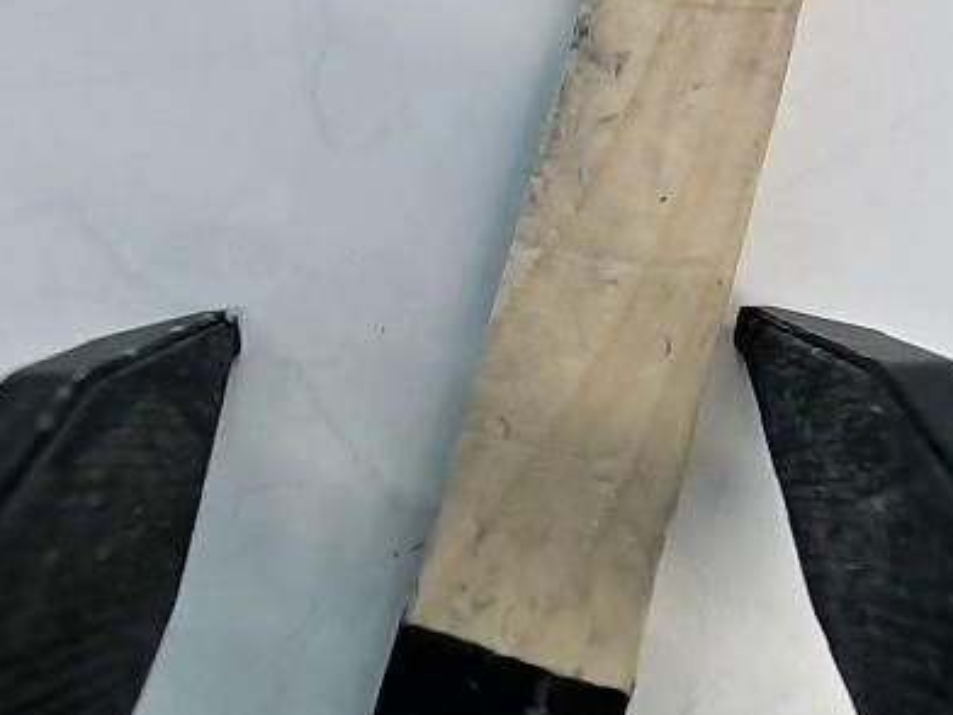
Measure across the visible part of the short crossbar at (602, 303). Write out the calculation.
Physical size ≈ 2.8 cm
Endpoints: (501, 277), (720, 335)
Size in the image = √((720 − 501)² + (335 − 277)²) = 227 px
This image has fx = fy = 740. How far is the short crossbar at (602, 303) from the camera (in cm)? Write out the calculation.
Distance from the camera = focal length × physical size / size in the image = 740 × 2.8 / 227 = 9.1 cm
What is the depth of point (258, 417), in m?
0.10
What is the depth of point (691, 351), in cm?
8.9
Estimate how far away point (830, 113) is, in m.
0.11
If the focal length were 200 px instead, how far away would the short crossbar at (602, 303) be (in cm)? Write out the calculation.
Distance from the camera = focal length × physical size / size in the image = 200 × 2.8 / 227 = 2.5 cm
